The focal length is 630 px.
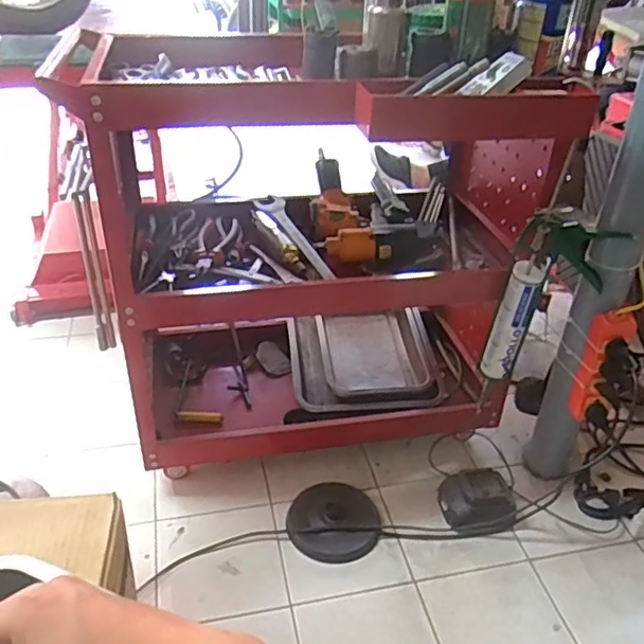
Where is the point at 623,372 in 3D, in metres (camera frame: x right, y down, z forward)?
(0.459, 0.077, 0.956)

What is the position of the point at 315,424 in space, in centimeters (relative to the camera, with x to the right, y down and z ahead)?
(-1.3, 18.7, 114.7)

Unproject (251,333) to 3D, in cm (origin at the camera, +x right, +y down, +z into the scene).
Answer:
(-15.1, 2.4, 134.3)

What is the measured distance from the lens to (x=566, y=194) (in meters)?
1.452

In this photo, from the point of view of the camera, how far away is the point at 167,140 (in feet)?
7.041

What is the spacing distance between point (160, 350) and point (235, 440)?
0.250m

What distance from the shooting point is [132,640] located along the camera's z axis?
284mm

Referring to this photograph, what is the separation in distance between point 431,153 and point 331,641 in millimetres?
1957

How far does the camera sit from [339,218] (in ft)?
3.761

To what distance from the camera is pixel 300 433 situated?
117.9 cm

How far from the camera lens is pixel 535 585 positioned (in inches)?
38.45

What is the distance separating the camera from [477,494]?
1.065 metres

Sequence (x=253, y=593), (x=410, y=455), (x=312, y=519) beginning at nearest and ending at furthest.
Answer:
(x=253, y=593) < (x=312, y=519) < (x=410, y=455)

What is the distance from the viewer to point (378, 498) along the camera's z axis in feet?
3.663

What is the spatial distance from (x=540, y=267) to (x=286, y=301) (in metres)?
0.549

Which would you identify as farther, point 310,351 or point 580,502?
point 310,351

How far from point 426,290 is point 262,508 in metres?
0.548

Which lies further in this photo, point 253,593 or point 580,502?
point 580,502

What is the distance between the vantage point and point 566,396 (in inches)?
41.28

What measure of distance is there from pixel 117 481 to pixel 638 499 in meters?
0.916

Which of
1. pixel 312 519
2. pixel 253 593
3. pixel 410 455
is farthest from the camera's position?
pixel 410 455

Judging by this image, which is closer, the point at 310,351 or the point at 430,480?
the point at 430,480

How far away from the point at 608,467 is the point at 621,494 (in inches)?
2.20
